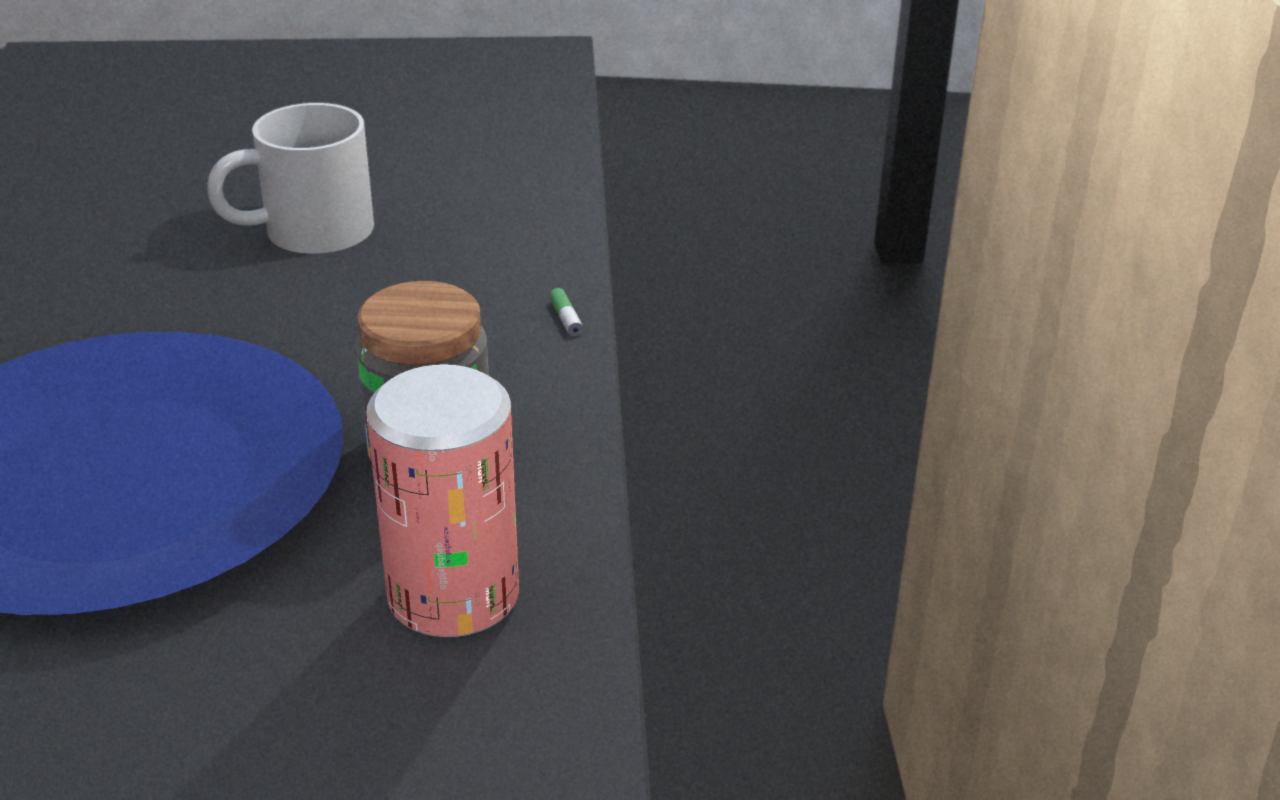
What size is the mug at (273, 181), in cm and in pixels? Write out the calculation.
Physical span ≈ 10.7 cm
Edge pixels: (207, 188), (368, 172)
Span in the image = √((368 - 207)² + (188 - 172)²) = 162 px
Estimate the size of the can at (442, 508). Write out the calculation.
Physical span ≈ 13.3 cm
Edge pixels: (436, 365), (449, 636)
Span in the image = √((449 - 436)² + (636 - 365)²) = 271 px
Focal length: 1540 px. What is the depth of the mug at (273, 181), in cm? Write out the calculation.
Distance from the camera = focal length × physical span / span in the image = 1540 × 10.7 / 162 = 101.7 cm
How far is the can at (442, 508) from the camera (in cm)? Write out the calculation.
Distance from the camera = focal length × physical span / span in the image = 1540 × 13.3 / 271 = 75.6 cm
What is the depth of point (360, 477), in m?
0.86
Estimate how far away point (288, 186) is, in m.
1.03
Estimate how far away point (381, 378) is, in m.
0.81
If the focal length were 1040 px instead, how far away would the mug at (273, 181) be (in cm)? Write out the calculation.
Distance from the camera = focal length × physical span / span in the image = 1040 × 10.7 / 162 = 68.7 cm
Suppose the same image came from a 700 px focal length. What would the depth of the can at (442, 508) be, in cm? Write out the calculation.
Distance from the camera = focal length × physical span / span in the image = 700 × 13.3 / 271 = 34.4 cm
